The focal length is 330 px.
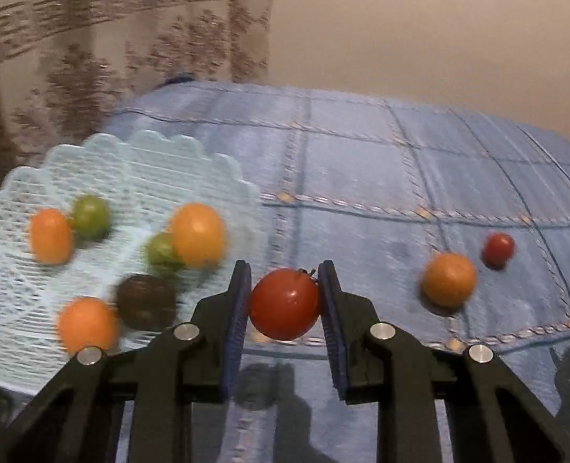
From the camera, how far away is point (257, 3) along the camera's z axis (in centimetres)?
85.7

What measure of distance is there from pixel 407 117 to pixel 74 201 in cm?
43.2

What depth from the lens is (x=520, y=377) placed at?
0.531 ft

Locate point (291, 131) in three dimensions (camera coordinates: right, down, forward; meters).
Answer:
(0.008, -0.114, 0.358)

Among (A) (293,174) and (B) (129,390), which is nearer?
(B) (129,390)

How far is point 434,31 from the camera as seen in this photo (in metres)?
0.86

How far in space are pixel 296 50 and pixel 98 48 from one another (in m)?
0.83

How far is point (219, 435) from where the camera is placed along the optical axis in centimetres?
14.2

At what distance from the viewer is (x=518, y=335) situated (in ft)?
0.61

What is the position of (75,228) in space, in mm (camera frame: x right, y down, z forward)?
(-157, 2, 208)

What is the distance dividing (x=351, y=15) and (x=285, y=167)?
0.89 m

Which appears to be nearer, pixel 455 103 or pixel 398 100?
pixel 398 100

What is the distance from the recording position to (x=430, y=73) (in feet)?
3.17

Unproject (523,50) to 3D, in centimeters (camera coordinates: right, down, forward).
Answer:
(89.2, -62.7, 81.6)

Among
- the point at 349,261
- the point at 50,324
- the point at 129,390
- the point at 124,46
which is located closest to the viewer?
the point at 129,390

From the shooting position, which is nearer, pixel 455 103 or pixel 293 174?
pixel 293 174

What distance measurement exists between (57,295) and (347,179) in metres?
0.27

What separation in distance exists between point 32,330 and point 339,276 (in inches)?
8.37

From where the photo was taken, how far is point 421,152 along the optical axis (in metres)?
0.35

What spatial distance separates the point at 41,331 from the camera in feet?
0.52

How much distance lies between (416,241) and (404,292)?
0.06 m

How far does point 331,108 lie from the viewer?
1.396 ft

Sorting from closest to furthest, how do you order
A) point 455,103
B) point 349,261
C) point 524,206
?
point 349,261
point 524,206
point 455,103
